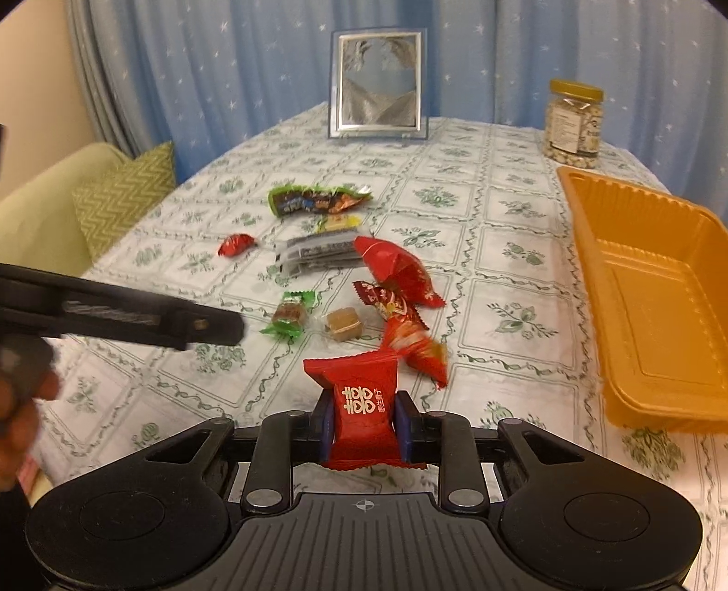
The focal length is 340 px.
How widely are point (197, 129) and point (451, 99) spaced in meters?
0.86

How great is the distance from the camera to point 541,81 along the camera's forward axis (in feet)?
2.03

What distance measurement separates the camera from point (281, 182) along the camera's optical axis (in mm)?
453

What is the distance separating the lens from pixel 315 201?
363 millimetres

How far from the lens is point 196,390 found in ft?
0.69

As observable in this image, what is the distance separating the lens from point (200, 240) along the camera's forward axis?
366 millimetres

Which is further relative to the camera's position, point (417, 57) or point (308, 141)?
point (308, 141)

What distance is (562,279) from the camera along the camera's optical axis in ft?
0.85

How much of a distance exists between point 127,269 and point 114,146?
46.75 inches

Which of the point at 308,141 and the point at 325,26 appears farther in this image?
the point at 325,26

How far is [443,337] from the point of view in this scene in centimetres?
22.7

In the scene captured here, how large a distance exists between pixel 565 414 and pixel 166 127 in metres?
1.40

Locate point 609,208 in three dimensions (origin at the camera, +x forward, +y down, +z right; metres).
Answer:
(0.277, -0.093, 0.247)

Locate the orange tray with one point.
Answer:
[665,297]

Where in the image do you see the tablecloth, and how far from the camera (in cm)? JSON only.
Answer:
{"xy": [504, 256], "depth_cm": 28.8}

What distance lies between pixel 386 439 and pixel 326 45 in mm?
902

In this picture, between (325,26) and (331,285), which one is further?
(325,26)

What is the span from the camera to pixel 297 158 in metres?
0.52

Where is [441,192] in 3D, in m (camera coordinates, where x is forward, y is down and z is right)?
(0.385, -0.121, 0.090)

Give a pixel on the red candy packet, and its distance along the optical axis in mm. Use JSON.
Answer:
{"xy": [361, 408], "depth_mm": 128}
